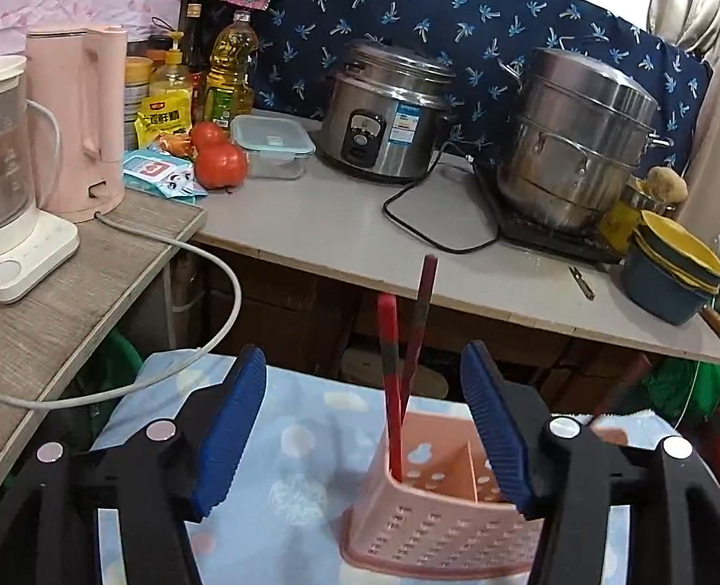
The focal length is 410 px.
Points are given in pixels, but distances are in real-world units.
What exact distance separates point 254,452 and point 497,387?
0.282 meters

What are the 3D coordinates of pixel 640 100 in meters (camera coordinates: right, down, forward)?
(0.496, -0.319, 0.531)

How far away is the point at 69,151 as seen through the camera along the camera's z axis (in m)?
0.364

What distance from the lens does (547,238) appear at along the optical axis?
70.1 cm

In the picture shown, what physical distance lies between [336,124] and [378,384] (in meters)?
0.615

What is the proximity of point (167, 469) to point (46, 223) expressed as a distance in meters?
0.453

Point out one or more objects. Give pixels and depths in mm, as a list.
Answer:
- cloth-covered table (287, 481): 320 mm
- stacked steamer pot (575, 136): 595 mm
- lidded box (271, 146): 654 mm
- rice cooker (383, 110): 687 mm
- holder (446, 501): 198 mm
- counter (360, 236): 617 mm

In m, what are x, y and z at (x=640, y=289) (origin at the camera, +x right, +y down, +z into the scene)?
(0.532, 0.012, 0.643)

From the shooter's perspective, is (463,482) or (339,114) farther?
(339,114)

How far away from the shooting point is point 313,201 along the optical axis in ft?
2.198

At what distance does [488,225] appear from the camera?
29.75 inches

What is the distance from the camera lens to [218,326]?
0.788 metres

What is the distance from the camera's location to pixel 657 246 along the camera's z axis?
58.8 centimetres

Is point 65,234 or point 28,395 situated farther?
point 65,234

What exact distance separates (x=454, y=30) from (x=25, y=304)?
0.990 meters

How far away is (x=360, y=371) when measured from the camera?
39.46 inches

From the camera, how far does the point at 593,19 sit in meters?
0.723

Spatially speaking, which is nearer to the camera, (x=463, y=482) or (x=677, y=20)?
(x=463, y=482)
